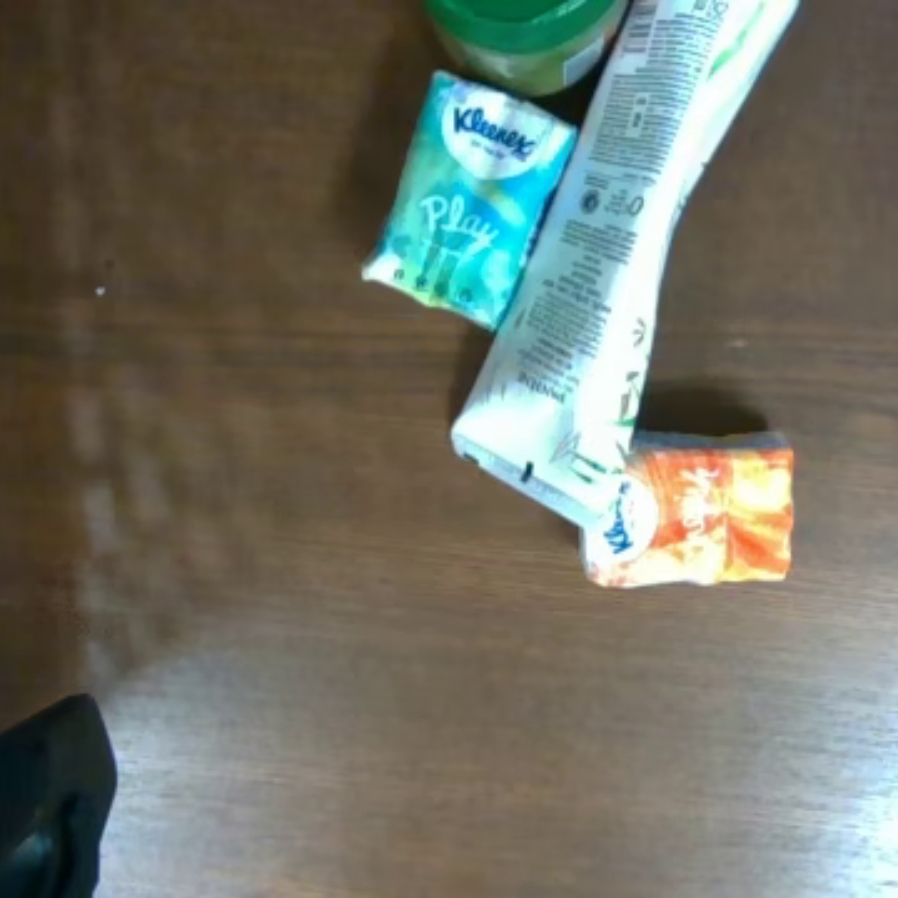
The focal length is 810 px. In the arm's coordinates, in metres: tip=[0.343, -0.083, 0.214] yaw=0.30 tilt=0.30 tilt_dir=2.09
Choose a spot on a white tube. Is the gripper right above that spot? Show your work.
White tube: at (545, 425)
Spot straight below the gripper: (551, 462)
Gap right in the picture ≈ -0.002 m
Gap up in the picture ≈ 0.012 m
Picture right, in the arm's axes = (cos(yaw), sin(yaw)) = (cos(0.30), sin(0.30)) = (0.955, 0.296)
Picture up, in the arm's axes = (-sin(yaw), cos(yaw)) = (-0.296, 0.955)
Move = gap right × picture right + gap up × picture up = -0.002 × (0.955, 0.296) + 0.012 × (-0.296, 0.955) = (-0.005, 0.011) m
New position = tip + move = (0.343, -0.083) + (-0.005, 0.011) = (0.338, -0.072) m
Distance to move = √((-0.005)² + 0.011²) = 0.012 m
Lined up (within 0.02 m)? 0.012 < 0.02, so yes
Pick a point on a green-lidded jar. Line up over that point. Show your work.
Green-lidded jar: at (527, 41)
Spot straight below the gripper: (551, 462)
Gap right in the picture ≈ -0.007 m
Gap up in the picture ≈ 0.125 m
Picture right, in the arm's axes = (cos(yaw), sin(yaw)) = (cos(0.30), sin(0.30)) = (0.955, 0.296)
Picture up, in the arm's axes = (-sin(yaw), cos(yaw)) = (-0.296, 0.955)
Move = gap right × picture right + gap up × picture up = -0.007 × (0.955, 0.296) + 0.125 × (-0.296, 0.955) = (-0.044, 0.117) m
New position = tip + move = (0.343, -0.083) + (-0.044, 0.117) = (0.299, 0.034) m
Distance to move = √((-0.044)² + 0.117²) = 0.125 m
Lined up before moving (within 0.02 m)? 0.125 ≥ 0.02, so no
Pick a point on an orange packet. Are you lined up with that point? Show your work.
Orange packet: at (694, 527)
Spot straight below the gripper: (551, 462)
Gap right in the picture ≈ 0.052 m
Gap up in the picture ≈ -0.024 m
Picture right, in the arm's axes = (cos(yaw), sin(yaw)) = (cos(0.30), sin(0.30)) = (0.955, 0.296)
Picture up, in the arm's axes = (-sin(yaw), cos(yaw)) = (-0.296, 0.955)
Move = gap right × picture right + gap up × picture up = 0.052 × (0.955, 0.296) + (-0.024) × (-0.296, 0.955) = (0.057, -0.008) m
New position = tip + move = (0.343, -0.083) + (0.057, -0.008) = (0.400, -0.091) m
Distance to move = √(0.057² + (-0.008)²) = 0.058 m
Lined up (within 0.02 m)? 0.058 ≥ 0.02, so no
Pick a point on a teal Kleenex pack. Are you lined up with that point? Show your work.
Teal Kleenex pack: at (490, 150)
Spot straight below the gripper: (551, 462)
Gap right in the picture ≈ -0.022 m
Gap up in the picture ≈ 0.104 m
Picture right, in the arm's axes = (cos(yaw), sin(yaw)) = (cos(0.30), sin(0.30)) = (0.955, 0.296)
Picture up, in the arm's axes = (-sin(yaw), cos(yaw)) = (-0.296, 0.955)
Move = gap right × picture right + gap up × picture up = -0.022 × (0.955, 0.296) + 0.104 × (-0.296, 0.955) = (-0.052, 0.093) m
New position = tip + move = (0.343, -0.083) + (-0.052, 0.093) = (0.291, 0.010) m
Distance to move = √((-0.052)² + 0.093²) = 0.107 m
Lined up (within 0.02 m)? 0.107 ≥ 0.02, so no
